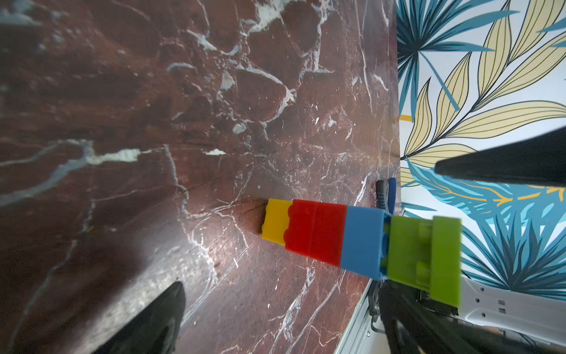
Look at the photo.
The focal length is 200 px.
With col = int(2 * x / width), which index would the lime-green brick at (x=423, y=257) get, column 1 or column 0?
Column 1.

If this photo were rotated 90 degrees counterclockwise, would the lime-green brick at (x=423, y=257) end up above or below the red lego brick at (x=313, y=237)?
Above.

